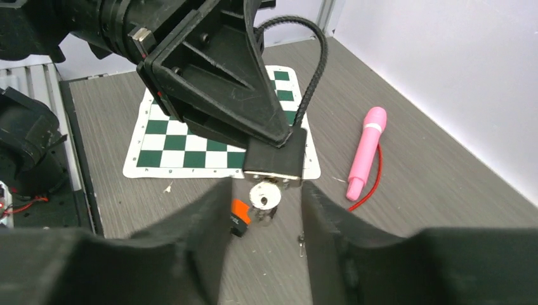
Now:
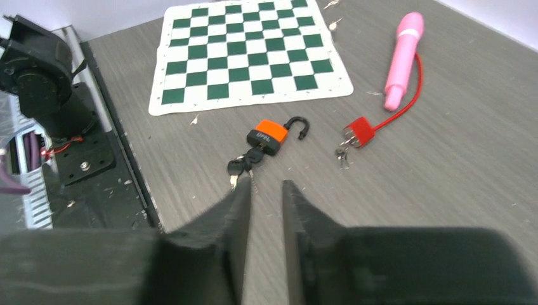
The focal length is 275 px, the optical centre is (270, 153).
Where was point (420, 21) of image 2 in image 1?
[384, 117]
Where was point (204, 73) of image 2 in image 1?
[183, 138]
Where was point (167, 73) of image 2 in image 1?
[147, 132]
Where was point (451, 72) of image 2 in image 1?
[405, 166]
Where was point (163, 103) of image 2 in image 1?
[138, 165]
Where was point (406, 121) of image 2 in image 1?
[363, 212]
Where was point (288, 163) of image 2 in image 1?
[252, 245]
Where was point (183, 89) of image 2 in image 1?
[160, 152]
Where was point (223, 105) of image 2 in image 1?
[198, 175]
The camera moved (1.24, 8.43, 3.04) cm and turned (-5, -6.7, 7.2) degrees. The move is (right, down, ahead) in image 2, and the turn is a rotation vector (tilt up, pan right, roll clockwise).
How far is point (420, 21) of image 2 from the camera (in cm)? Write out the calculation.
Same point in image 1: (384, 117)
Lens distortion: small
With the camera's turn undone = (384, 117) rotated by (5, 6.7, -7.2) degrees = (419, 72)
Disparity in y = 72 - 21 = 51 px
Pixels from centre = 72 - 153 = -81 px
Depth = (focal length * move down - pixels from centre * move ahead) / disparity = (275 * 8.43 - (-81) * 3.04) / 51 = (2318.25 - (-246.24)) / 51 = 2564.49 / 51 = 50.3 cm
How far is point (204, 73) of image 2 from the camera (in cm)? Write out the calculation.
Same point in image 1: (183, 138)
Lens distortion: small
With the camera's turn undone = (183, 138) rotated by (5, 6.7, -7.2) degrees = (214, 123)
Disparity in y = 123 - 73 = 50 px
Pixels from centre = 123 - 153 = -30 px
Depth = (focal length * move down - pixels from centre * move ahead) / disparity = (275 * 8.43 - (-30) * 3.04) / 50 = (2318.25 - (-91.2)) / 50 = 2409.45 / 50 = 48.2 cm
